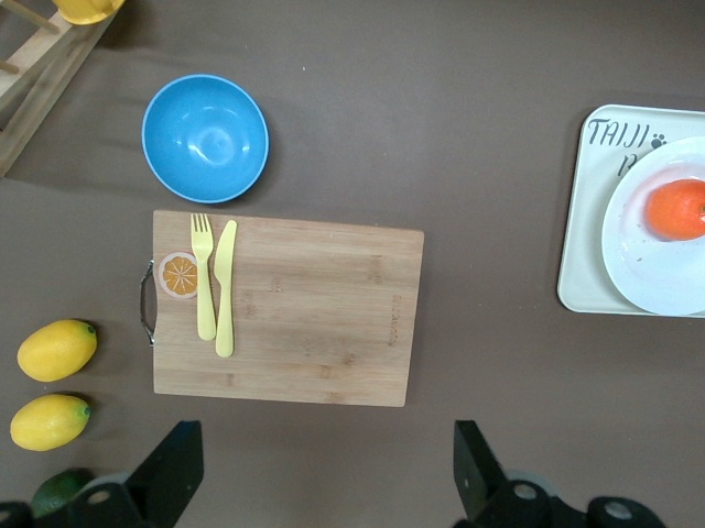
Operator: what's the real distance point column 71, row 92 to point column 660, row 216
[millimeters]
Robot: 725 millimeters
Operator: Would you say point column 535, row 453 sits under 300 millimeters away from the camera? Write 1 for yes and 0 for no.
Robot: 0
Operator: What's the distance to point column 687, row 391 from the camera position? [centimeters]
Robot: 60.9 centimeters
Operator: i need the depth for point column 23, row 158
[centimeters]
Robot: 49.9 centimeters
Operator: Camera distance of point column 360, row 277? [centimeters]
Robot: 53.9 centimeters
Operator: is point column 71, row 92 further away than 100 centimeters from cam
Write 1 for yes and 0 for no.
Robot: 0
